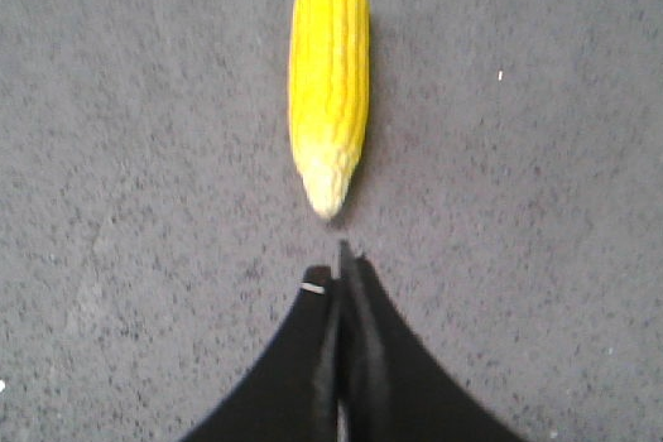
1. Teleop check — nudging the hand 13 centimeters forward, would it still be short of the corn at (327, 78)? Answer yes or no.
yes
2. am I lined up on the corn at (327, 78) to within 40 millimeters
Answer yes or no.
yes
